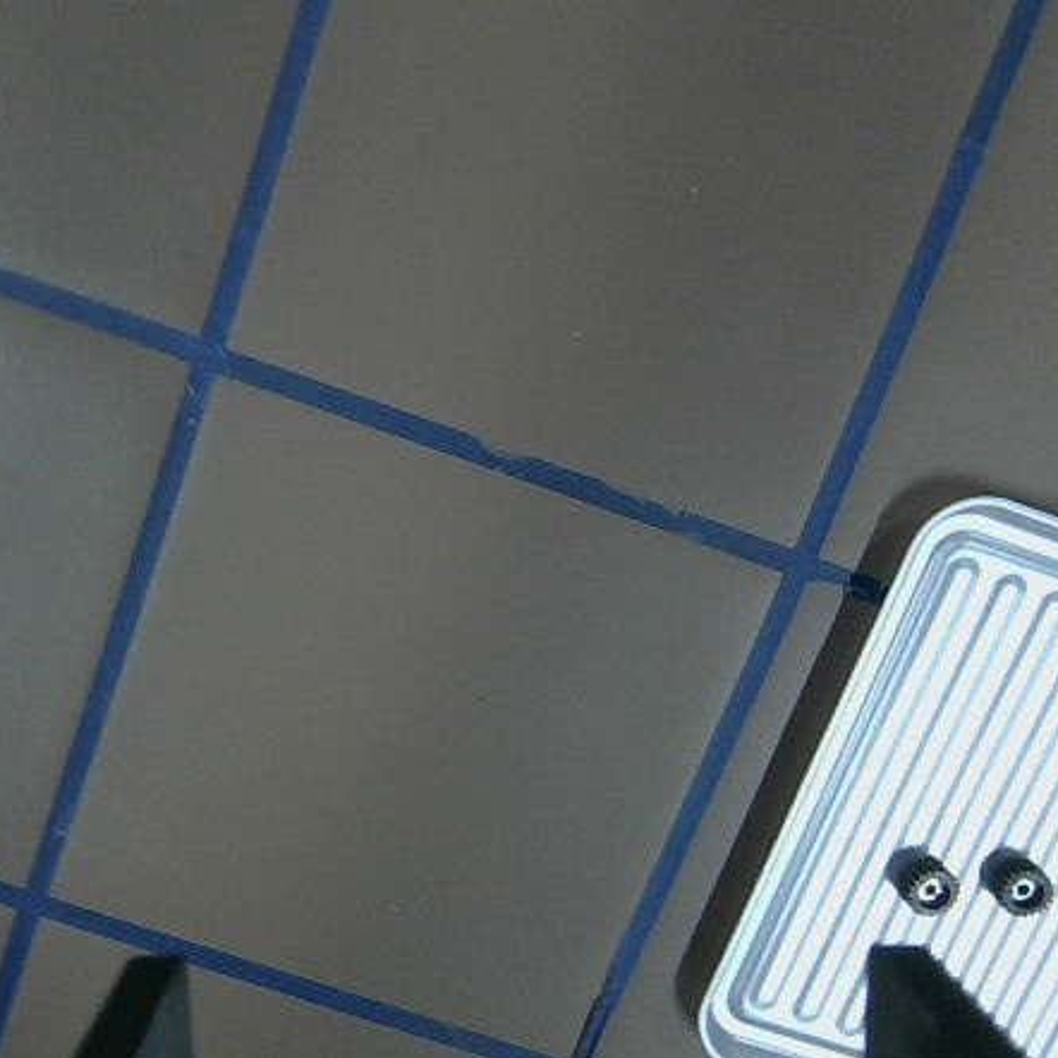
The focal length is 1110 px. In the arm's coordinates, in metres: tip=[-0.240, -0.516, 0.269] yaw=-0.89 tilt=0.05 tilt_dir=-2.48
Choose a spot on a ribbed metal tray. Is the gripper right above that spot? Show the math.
Ribbed metal tray: at (1016, 712)
Going straight down, the gripper lands at: (470, 607)
Offset right in the image ≈ 0.215 m
Offset up in the image ≈ -0.046 m
Image right, in the arm's axes = (cos(yaw), sin(yaw)) = (cos(-0.89), sin(-0.89)) = (0.629, -0.777)
Image up, in the arm's axes = (-sin(yaw), cos(yaw)) = (0.777, 0.629)
Move = offset right × image right + offset up × image up = 0.215 × (0.629, -0.777) + (-0.046) × (0.777, 0.629) = (0.099, -0.196) m
New position = tip + move = (-0.240, -0.516) + (0.099, -0.196) = (-0.141, -0.712) m
Length of the move = √(0.099² + (-0.196)²) = 0.220 m
Lined up (within 0.02 m)? 0.220 ≥ 0.02, so no
